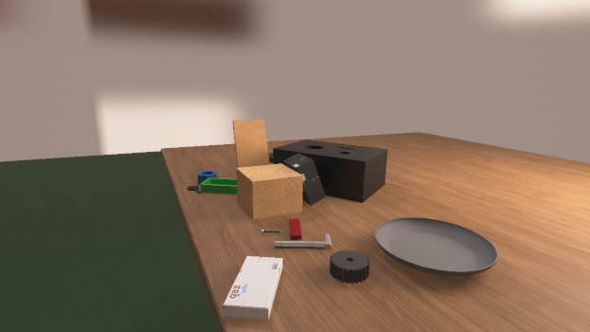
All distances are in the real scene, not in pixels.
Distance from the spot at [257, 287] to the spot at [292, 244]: 107 mm
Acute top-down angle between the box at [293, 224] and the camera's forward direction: 3 degrees
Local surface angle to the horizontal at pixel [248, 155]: 60 degrees
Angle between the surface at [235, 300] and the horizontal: 0 degrees
